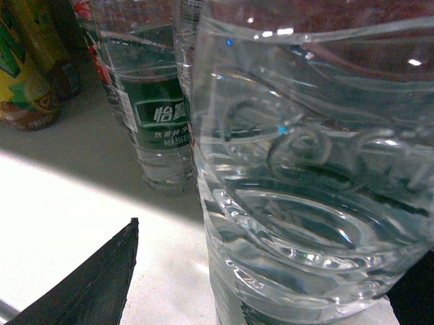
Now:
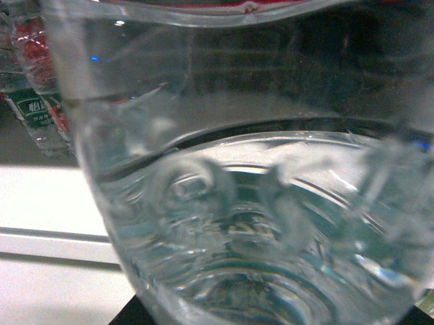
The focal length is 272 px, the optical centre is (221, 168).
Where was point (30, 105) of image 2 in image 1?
[158, 110]
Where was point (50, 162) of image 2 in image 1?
[154, 199]
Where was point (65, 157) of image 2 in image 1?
[178, 195]
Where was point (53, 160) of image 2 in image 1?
[160, 194]
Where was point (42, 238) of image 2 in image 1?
out of view
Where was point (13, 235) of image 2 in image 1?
out of view
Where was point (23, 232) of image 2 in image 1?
out of view
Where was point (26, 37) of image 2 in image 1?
out of view
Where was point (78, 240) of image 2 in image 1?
out of view
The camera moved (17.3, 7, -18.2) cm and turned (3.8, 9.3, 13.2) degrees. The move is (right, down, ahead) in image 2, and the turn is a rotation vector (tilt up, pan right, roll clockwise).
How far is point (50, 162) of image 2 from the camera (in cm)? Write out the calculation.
Match in image 1: (154, 199)
Lens distortion: small
Without the rotation = (154, 199) rotated by (-3.8, -9.3, -13.2) degrees = (116, 240)
Parallax in y = 240 - 162 = 78 px
Pixels from centre = 240 - 168 = 72 px
Depth = (focal length * move down - pixels from centre * move ahead) / parallax = (272 * 7 - 72 * (-18.2)) / 78 = (1904 - (-1310.4)) / 78 = 3214.4 / 78 = 41.2 cm
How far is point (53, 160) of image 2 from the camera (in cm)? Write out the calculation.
Match in image 1: (160, 194)
Lens distortion: small
Without the rotation = (160, 194) rotated by (-3.8, -9.3, -13.2) degrees = (121, 233)
Parallax in y = 233 - 160 = 73 px
Pixels from centre = 233 - 168 = 65 px
Depth = (focal length * move down - pixels from centre * move ahead) / parallax = (272 * 7 - 65 * (-18.2)) / 73 = (1904 - (-1183)) / 73 = 3087 / 73 = 42.3 cm
